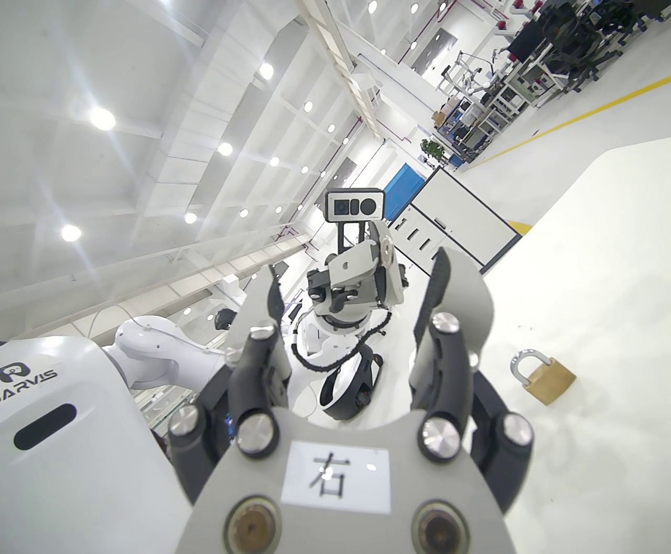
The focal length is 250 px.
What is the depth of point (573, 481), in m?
0.18
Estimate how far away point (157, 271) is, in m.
5.09
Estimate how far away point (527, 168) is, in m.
3.08
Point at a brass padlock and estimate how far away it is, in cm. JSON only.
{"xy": [551, 380], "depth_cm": 24.0}
